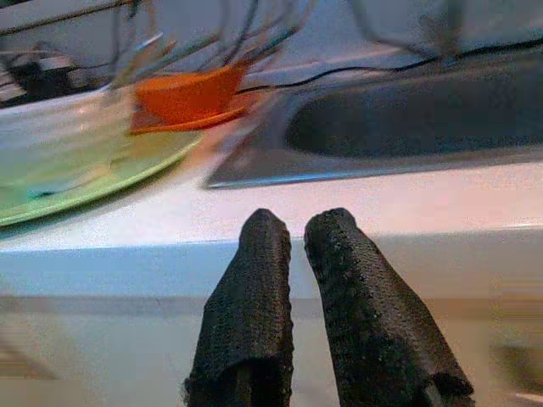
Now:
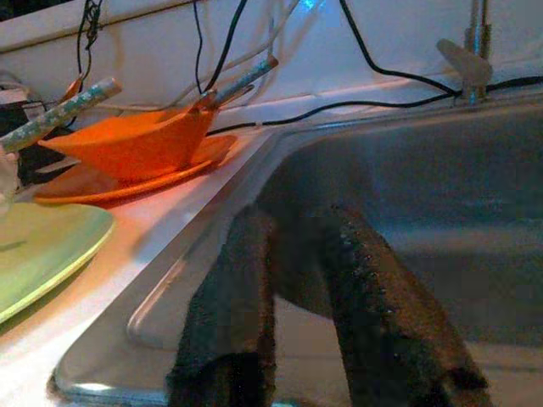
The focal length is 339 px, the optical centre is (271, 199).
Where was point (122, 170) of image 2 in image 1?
[177, 112]
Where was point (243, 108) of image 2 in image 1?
[260, 73]
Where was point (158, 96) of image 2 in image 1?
[184, 62]
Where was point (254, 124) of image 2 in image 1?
[269, 86]
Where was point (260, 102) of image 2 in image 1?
[274, 68]
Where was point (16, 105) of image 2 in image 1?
[63, 70]
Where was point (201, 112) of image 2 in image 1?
[237, 68]
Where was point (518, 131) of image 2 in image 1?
[480, 86]
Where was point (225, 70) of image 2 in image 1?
[247, 39]
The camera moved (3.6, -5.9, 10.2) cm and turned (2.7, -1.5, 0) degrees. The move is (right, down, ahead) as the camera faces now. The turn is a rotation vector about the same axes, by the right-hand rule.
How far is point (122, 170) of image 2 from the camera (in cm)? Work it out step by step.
In image 1: (177, 112)
Lens distortion: small
Corrected for the turn = (177, 112) rotated by (-2.7, 1.5, 0) degrees = (187, 129)
Disparity in x = 187 - 122 = 65 px
Pixels from centre = 187 - 271 = -84 px
Depth = (focal length · move right - pixels from centre · move ahead) / disparity = (339 · 3.6 - (-84) · 10.2) / 65 = (1220.4 - (-856.8)) / 65 = 2077.2 / 65 = 32.0 cm
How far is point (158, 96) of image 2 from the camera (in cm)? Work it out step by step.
In image 1: (184, 62)
Lens distortion: small
Corrected for the turn = (184, 62) rotated by (-2.7, 1.5, 0) degrees = (195, 81)
Disparity in x = 195 - 158 = 37 px
Pixels from centre = 195 - 271 = -76 px
Depth = (focal length · move right - pixels from centre · move ahead) / disparity = (339 · 3.6 - (-76) · 10.2) / 37 = (1220.4 - (-775.2)) / 37 = 1995.6 / 37 = 53.9 cm
